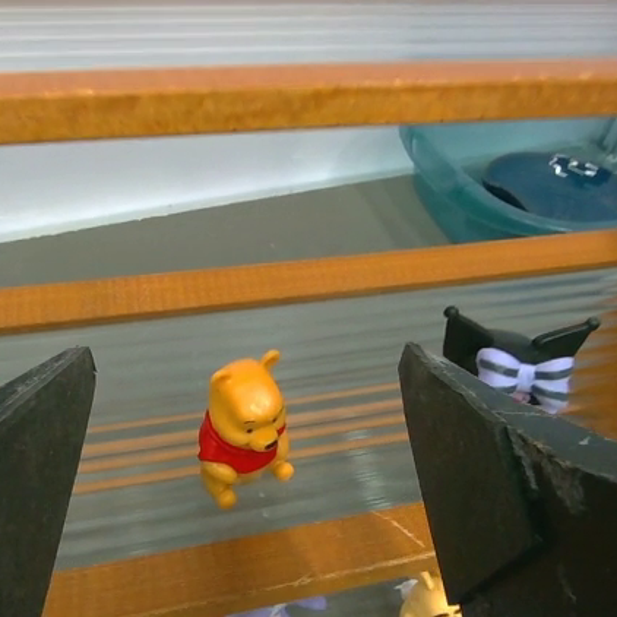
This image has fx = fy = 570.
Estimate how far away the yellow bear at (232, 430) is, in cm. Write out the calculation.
Real size: about 2.9 cm
Edges: (198, 435), (285, 424)
Size in the image = sqrt((285 - 198)^2 + (435 - 424)^2) = 88 px
Depth = focal length * real size / size in the image = 570 * 2.9 / 88 = 18.8 cm
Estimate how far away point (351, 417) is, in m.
0.228
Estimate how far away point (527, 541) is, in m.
0.082
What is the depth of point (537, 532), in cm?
7.9
